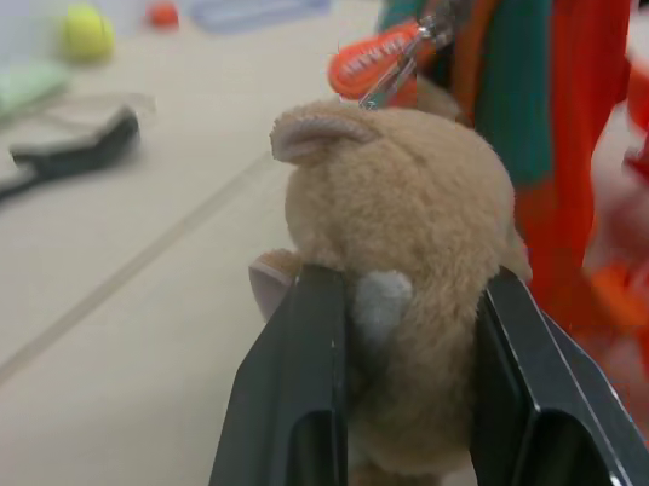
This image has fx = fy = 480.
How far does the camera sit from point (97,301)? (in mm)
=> 275 millimeters
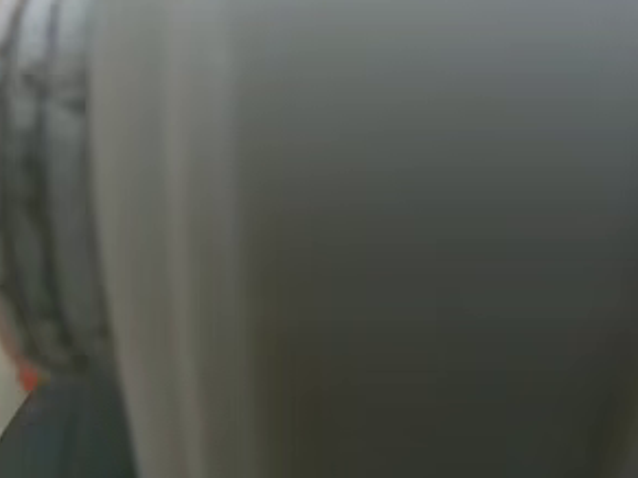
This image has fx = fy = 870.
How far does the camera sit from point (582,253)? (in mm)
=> 49 millimeters
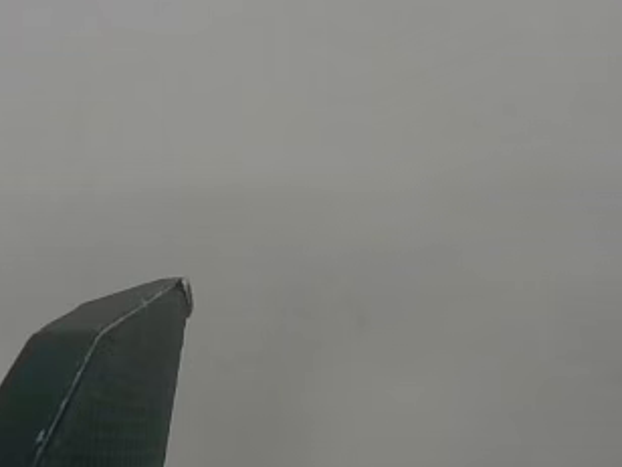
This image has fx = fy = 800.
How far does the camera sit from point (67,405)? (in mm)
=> 67 millimeters
